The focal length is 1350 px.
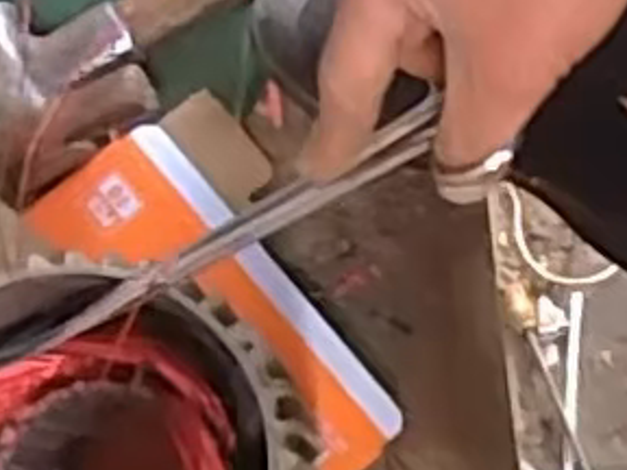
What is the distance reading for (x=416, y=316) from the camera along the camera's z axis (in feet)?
2.307

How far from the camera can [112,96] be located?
641 millimetres

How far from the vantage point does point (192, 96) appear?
691 millimetres

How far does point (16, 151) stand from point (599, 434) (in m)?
0.389

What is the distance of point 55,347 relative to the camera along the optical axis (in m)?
0.537

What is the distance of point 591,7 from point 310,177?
124 mm

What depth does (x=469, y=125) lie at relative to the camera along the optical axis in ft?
1.319

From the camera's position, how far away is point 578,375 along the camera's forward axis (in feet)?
2.732

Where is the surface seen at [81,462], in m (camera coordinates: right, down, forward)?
(-0.110, 0.109, 0.685)

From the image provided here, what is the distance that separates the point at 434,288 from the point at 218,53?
0.166m

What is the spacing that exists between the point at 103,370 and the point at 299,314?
14.3 cm

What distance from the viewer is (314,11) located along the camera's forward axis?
65.4 centimetres

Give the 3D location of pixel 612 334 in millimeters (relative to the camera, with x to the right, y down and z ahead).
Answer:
(190, 64, 848)

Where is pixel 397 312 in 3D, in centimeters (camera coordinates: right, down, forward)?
(4.4, 4.0, 70.3)

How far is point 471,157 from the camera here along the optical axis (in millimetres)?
409

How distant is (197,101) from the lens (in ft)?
2.259
